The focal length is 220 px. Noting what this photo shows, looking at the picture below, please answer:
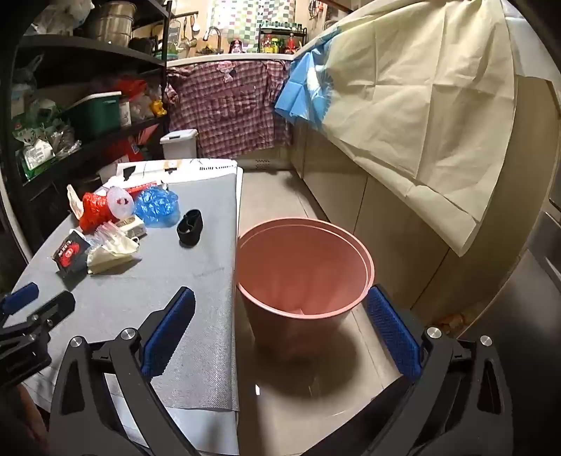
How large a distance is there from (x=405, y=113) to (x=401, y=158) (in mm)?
79

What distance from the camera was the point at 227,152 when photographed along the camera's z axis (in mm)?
1321

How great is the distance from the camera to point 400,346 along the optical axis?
0.069 m

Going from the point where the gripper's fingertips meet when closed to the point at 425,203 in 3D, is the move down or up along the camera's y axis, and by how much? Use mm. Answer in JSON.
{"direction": "up", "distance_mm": 74}

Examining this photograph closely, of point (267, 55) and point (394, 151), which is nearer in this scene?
point (394, 151)

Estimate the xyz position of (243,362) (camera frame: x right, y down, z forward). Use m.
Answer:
(-0.090, 0.322, 0.448)

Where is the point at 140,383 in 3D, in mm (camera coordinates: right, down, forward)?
(-41, 45, 41)

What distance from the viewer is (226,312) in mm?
207

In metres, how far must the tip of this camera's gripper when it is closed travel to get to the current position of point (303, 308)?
0.487

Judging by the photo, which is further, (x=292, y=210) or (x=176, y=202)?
(x=292, y=210)

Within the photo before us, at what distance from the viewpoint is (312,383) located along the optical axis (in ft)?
1.338

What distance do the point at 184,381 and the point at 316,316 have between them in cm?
17.8

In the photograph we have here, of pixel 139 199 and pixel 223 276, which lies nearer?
pixel 223 276

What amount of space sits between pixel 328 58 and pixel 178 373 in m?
0.807

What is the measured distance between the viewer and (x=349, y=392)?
0.380 meters

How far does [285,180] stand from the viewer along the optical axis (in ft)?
4.507

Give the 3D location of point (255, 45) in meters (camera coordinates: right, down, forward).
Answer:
(-0.221, -1.620, 1.360)

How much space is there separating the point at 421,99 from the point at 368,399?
608mm

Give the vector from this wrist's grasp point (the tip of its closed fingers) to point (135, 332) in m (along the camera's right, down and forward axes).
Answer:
(-0.057, 0.003, -0.067)

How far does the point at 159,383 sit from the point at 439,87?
482 mm

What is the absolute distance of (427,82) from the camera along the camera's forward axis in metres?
0.207

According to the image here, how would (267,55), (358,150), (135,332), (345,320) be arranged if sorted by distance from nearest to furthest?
(135,332), (358,150), (345,320), (267,55)

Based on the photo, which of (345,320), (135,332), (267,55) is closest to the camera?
(135,332)

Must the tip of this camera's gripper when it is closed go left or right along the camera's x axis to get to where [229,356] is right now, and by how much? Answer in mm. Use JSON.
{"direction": "left", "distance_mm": 48}

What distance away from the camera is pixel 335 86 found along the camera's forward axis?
50.4cm

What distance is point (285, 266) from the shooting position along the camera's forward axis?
1.660 feet

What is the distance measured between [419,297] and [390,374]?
0.247 metres
